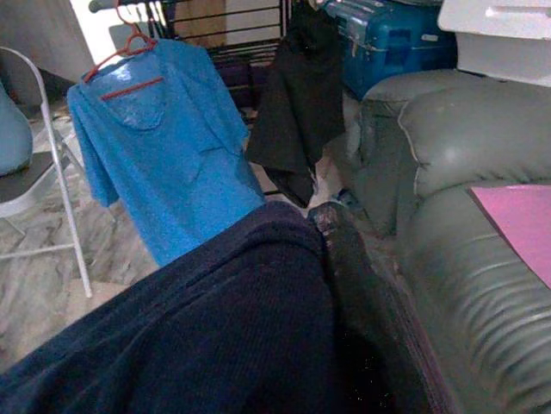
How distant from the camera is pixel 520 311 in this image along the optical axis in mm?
540

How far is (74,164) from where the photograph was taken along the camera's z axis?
3.923 feet

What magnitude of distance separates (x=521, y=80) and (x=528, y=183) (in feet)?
0.882

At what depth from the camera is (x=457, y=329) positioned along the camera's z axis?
2.086 feet

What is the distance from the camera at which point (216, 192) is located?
1.017 m

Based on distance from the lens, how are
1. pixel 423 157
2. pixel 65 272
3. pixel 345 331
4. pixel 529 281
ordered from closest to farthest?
pixel 345 331
pixel 529 281
pixel 423 157
pixel 65 272

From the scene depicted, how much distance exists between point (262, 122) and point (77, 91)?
38.6 cm

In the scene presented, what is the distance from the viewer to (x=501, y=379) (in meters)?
0.546

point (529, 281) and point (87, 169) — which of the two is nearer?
point (529, 281)

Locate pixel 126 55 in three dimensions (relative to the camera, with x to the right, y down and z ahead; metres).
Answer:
(-0.339, -0.337, 0.792)

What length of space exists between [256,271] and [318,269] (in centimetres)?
1.2

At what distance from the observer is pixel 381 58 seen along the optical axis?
3.232ft

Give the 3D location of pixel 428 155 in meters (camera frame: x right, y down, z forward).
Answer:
(0.318, -0.100, 0.725)

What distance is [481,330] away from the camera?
1.898ft

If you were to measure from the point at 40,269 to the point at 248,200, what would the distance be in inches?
32.28

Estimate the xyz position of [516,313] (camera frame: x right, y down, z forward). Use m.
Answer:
(0.375, 0.171, 0.542)

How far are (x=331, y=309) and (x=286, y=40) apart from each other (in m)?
0.829

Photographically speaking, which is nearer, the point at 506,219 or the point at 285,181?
the point at 506,219

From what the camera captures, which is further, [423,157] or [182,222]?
[182,222]

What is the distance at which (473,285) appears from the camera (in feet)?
1.984

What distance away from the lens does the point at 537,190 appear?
70.3cm

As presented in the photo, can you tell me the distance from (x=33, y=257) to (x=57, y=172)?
44.9cm

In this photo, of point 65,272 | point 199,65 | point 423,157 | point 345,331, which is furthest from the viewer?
point 65,272
